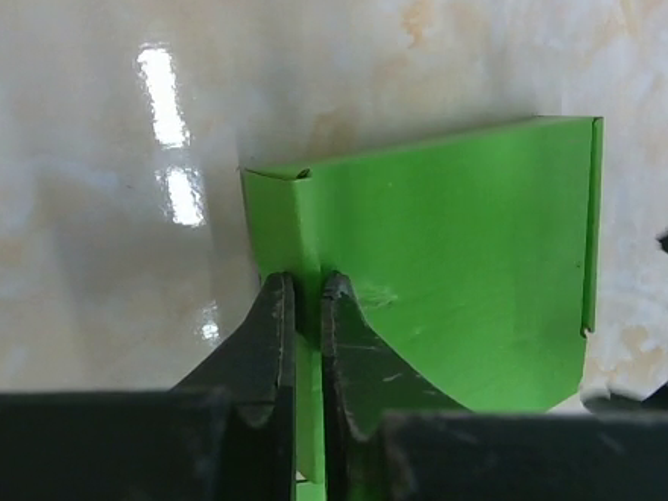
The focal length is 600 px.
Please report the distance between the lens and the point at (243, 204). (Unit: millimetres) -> 154 millimeters.
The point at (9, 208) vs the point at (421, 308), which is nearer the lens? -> The point at (9, 208).
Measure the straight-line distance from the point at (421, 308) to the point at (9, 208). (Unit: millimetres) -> 105 millimeters.
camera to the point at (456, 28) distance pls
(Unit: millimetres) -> 187 millimeters.
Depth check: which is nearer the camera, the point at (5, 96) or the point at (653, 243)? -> The point at (5, 96).
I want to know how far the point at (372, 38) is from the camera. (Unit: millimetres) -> 168 millimeters.
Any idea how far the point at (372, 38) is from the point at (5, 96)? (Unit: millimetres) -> 99 millimeters.
